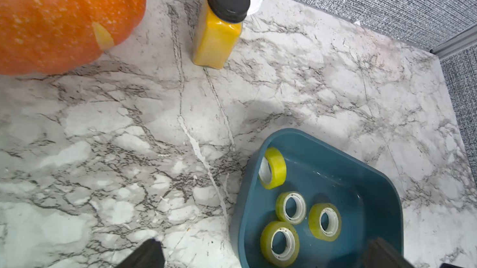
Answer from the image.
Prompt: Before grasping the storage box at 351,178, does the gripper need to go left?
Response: nope

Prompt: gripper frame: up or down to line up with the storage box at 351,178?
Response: down

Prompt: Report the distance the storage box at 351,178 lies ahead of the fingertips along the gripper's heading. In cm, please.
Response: 20.6

